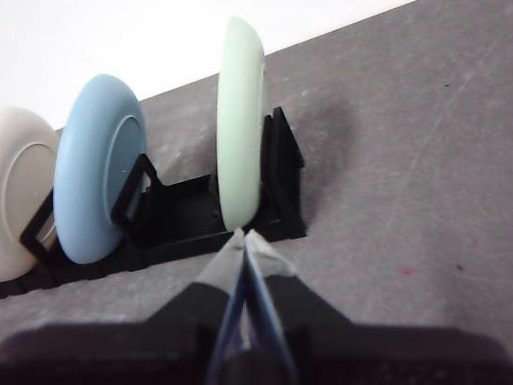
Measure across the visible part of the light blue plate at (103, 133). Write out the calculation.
Real size: about 18.1 cm
Edge pixels: (71, 260), (120, 81)
Size in the image = sqrt((120 - 71)^2 + (260 - 81)^2) = 186 px
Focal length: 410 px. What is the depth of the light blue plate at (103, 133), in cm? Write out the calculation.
Depth = focal length * real size / size in the image = 410 * 18.1 / 186 = 39.9 cm
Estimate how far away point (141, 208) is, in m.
0.485
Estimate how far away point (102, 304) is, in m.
0.429
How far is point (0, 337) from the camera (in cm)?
45.2
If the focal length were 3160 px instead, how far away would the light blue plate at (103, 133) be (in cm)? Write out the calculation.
Depth = focal length * real size / size in the image = 3160 * 18.1 / 186 = 307.5 cm
